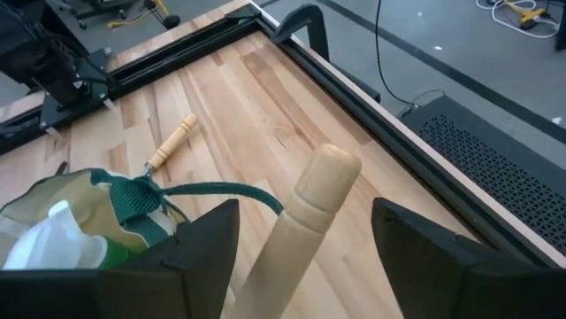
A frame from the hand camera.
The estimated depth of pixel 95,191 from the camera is 18.4 centimeters.
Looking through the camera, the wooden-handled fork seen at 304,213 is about 9.5 centimeters away.
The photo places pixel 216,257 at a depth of 7.6 centimeters.
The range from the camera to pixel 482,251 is 6.6 centimeters.
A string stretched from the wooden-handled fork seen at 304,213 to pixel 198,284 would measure 4.2 centimeters.
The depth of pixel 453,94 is 146.2 centimeters.
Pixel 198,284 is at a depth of 6.5 centimeters.
